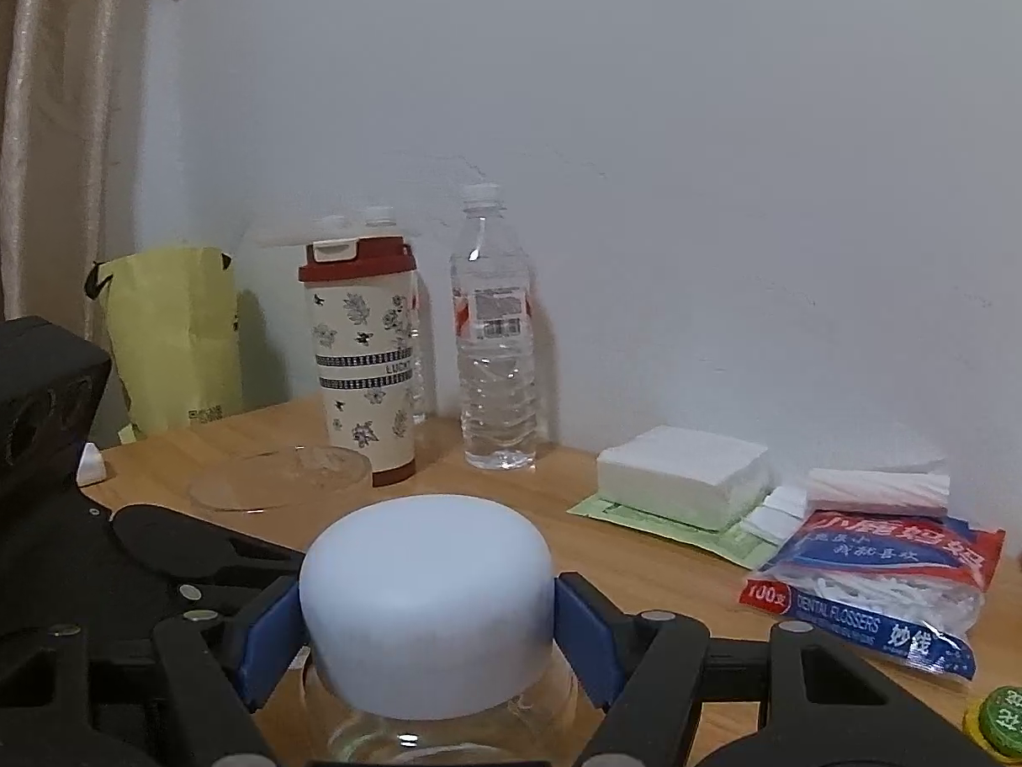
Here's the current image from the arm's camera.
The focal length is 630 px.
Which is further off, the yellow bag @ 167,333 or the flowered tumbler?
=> the yellow bag
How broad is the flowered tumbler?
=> 7.4 cm
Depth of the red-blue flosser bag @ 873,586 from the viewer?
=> 23.1 cm
